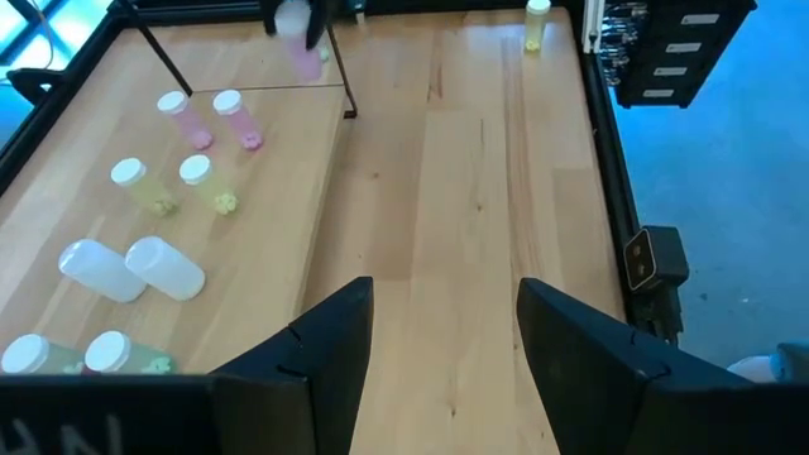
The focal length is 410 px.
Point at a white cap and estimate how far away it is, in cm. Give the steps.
Location: (105, 355)
Opposite edges: (86, 351), (129, 351)
Size in the image = 129 - 86 = 43 px
Real size ~ 2.8 cm
Distance = focal length * real size / size in the image = 410 * 2.8 / 43 = 26.7 cm
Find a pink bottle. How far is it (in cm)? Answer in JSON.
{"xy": [172, 103], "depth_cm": 39.9}
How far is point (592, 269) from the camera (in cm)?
38.0
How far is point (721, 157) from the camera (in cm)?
140.6
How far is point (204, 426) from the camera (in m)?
0.036
